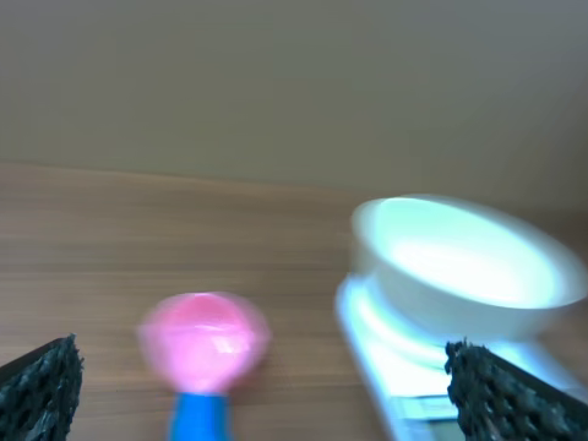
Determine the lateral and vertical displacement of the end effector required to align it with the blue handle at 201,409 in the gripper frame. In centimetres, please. left by 4.5, down by 14.4
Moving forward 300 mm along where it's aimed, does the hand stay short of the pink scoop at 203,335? no
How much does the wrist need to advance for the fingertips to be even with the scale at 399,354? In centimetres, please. 16.9
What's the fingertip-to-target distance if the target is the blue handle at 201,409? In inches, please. 7.1
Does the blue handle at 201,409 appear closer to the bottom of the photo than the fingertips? yes
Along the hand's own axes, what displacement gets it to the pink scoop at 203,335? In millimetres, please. left by 57, down by 156, forward by 182
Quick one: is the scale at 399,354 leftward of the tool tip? no
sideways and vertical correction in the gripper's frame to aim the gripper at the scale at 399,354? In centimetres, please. right by 10.2, down by 16.4
